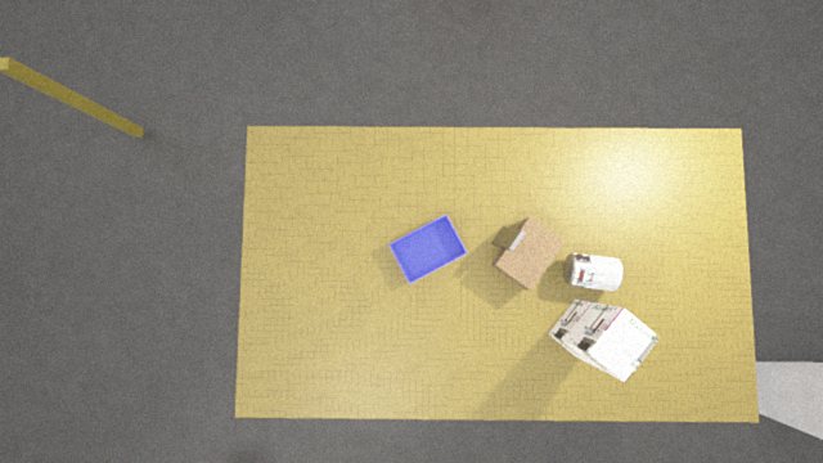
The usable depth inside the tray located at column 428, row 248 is 2.6 cm.
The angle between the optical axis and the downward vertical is 5 degrees.
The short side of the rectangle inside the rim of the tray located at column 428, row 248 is 9.5 cm.
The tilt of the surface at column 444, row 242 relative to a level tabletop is 0 degrees.
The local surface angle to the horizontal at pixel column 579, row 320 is 90 degrees.
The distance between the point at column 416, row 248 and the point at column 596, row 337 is 42.9 cm.
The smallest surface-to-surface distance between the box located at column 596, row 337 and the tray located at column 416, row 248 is 26.4 cm.
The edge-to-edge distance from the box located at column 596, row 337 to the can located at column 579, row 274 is 3.0 cm.
